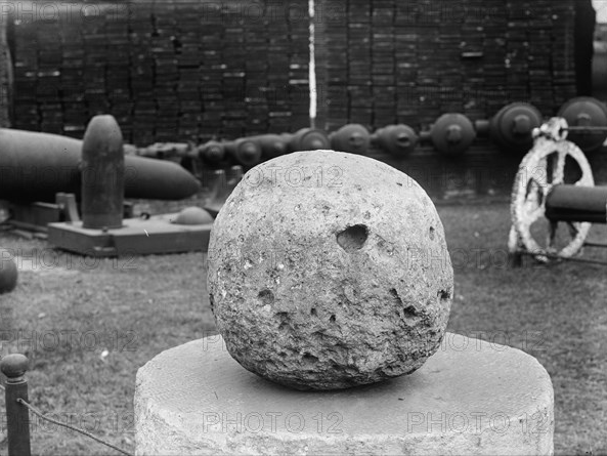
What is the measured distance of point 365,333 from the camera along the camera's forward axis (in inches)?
107

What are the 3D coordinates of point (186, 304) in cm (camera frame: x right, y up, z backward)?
(-91, -60, -653)

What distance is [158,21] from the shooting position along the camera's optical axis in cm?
1286

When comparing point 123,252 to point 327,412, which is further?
point 123,252

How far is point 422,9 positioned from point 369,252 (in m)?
10.9

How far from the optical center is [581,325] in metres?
6.01

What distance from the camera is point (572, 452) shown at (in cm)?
405

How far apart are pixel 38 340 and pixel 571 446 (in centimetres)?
340

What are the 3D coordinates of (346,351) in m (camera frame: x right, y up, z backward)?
(0.14, -0.41, -2.76)

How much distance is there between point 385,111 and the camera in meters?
13.0

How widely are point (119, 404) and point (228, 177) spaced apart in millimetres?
8011

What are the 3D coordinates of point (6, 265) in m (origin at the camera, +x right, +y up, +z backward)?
(-2.33, -0.30, -6.62)

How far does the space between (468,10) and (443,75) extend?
1.03m

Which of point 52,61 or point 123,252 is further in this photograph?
point 52,61

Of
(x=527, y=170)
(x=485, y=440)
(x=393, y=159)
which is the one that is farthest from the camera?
(x=393, y=159)

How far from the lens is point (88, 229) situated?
346 inches

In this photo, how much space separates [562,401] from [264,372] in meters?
2.38

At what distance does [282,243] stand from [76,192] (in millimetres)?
7963

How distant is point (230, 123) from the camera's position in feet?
43.3

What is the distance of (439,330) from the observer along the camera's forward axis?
9.47ft

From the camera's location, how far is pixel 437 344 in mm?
2940

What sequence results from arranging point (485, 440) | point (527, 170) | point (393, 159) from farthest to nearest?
point (393, 159) → point (527, 170) → point (485, 440)
